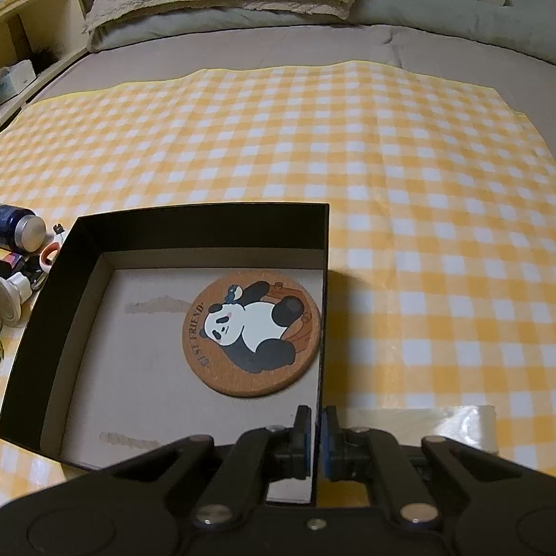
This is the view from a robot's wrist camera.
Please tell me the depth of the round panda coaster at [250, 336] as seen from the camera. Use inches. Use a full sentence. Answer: The range from the camera to the round panda coaster at [250, 336] is 9.3 inches.
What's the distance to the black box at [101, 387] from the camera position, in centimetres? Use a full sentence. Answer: The black box at [101, 387] is at a depth of 22.7 centimetres.
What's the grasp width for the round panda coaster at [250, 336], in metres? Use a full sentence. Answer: The width of the round panda coaster at [250, 336] is 0.099 metres.
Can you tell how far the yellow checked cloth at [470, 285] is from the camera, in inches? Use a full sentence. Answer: In camera coordinates, the yellow checked cloth at [470, 285] has a depth of 10.5 inches.
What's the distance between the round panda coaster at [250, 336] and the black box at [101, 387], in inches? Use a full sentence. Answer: Measured point to point, the round panda coaster at [250, 336] and the black box at [101, 387] are 5.0 inches apart.
